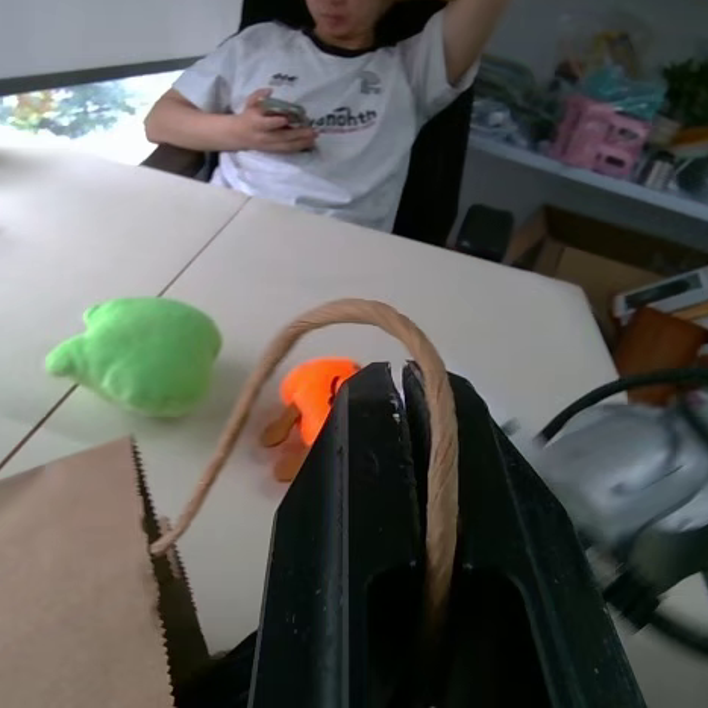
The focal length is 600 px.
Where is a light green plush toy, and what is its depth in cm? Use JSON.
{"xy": [146, 352], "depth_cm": 32.3}
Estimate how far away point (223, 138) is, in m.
1.060
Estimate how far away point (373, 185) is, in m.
1.044
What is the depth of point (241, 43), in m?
1.084
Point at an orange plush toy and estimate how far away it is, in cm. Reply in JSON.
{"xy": [308, 390], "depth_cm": 34.2}
